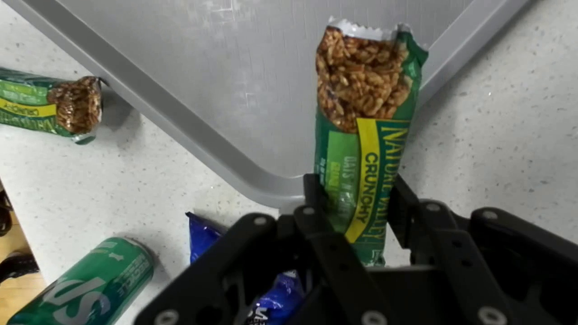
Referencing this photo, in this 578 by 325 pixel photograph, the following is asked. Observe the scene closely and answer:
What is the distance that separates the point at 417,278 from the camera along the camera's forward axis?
91mm

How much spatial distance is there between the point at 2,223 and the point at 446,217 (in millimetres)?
1884

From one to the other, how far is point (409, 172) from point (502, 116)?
0.069 meters

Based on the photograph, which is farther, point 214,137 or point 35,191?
point 35,191

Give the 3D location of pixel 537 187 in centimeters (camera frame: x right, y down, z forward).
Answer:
(17.0, 2.0, 22.9)

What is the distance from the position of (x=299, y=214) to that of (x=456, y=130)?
0.156 m

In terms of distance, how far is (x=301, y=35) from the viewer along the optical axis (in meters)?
0.221

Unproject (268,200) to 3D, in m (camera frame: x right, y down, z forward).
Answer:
(-0.018, 0.031, 0.248)

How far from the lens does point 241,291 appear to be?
0.337ft

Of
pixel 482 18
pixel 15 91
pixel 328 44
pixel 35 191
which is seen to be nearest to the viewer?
pixel 328 44

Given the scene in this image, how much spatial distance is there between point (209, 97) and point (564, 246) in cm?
21.8

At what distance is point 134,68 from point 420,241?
0.758ft

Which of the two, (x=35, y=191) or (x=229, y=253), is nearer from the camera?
(x=229, y=253)

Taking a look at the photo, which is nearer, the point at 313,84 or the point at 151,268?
the point at 313,84

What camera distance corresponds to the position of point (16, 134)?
0.952ft

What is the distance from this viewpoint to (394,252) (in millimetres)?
264

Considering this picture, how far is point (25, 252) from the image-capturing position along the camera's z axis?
156.7 centimetres

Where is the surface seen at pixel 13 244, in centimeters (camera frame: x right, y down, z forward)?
(-131.6, 40.6, 155.9)

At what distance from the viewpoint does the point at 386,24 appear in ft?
0.689

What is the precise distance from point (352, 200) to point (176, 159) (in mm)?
176

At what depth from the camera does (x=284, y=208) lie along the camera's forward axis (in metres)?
0.249

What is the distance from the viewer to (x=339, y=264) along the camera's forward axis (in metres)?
0.088

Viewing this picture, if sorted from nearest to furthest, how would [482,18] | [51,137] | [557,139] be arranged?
[482,18] < [557,139] < [51,137]
